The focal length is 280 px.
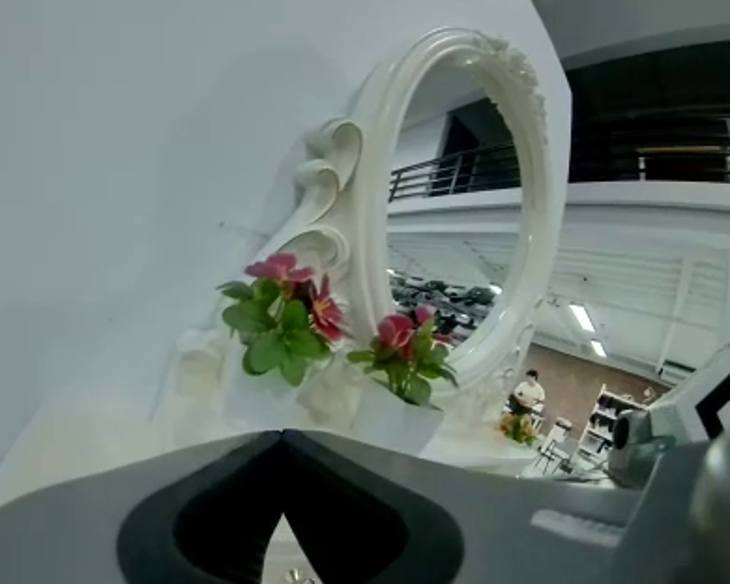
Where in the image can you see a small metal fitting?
(294,577)

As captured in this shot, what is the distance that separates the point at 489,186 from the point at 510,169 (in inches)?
15.24

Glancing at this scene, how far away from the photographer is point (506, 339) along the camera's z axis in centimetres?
56.3

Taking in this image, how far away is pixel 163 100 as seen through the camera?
0.202 metres

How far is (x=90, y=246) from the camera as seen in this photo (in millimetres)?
185

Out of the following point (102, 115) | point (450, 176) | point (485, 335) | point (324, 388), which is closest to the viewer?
point (102, 115)

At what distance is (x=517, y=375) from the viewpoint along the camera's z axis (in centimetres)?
63.8

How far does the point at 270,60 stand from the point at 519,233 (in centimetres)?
59.7

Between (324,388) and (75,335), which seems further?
(324,388)

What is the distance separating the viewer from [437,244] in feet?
12.833

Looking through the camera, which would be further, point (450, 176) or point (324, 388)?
point (450, 176)

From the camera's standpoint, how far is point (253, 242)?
0.287m

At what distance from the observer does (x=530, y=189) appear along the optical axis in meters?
0.601

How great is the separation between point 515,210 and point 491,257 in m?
1.110

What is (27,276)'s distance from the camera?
0.480ft

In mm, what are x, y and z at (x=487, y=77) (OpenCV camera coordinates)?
(249, -389, 459)

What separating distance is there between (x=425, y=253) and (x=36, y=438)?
13.893 ft

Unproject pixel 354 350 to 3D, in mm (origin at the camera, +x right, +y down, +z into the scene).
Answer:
(-10, 66, 314)
